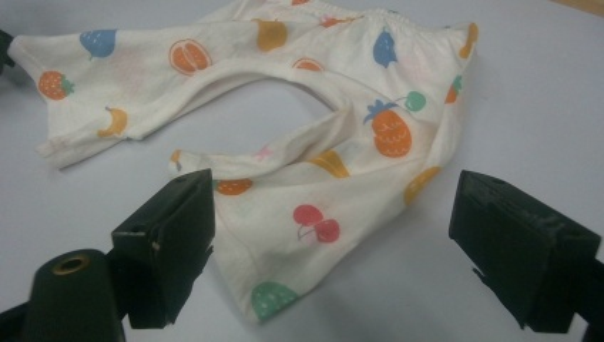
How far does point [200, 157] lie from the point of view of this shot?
Approximately 17.9 cm.
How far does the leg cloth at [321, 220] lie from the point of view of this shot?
Approximately 17.3 cm.
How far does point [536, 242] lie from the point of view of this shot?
Approximately 6.5 cm.
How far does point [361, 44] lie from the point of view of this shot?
Approximately 25.0 cm.
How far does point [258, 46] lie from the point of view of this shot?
Approximately 24.2 cm.
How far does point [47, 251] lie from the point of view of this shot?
Approximately 17.6 cm.
